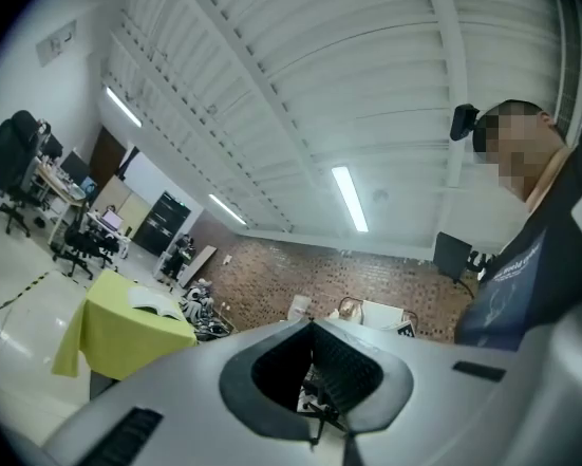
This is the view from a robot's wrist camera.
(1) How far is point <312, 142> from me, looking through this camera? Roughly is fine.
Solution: It's roughly 189 cm from the lens.
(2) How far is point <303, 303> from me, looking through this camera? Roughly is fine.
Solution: It's roughly 263 cm from the lens.
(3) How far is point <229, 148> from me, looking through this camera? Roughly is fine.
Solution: It's roughly 262 cm from the lens.
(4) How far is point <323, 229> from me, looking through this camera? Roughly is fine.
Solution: It's roughly 369 cm from the lens.
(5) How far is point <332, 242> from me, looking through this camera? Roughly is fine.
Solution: It's roughly 328 cm from the lens.
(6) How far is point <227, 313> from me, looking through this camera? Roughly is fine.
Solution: It's roughly 369 cm from the lens.
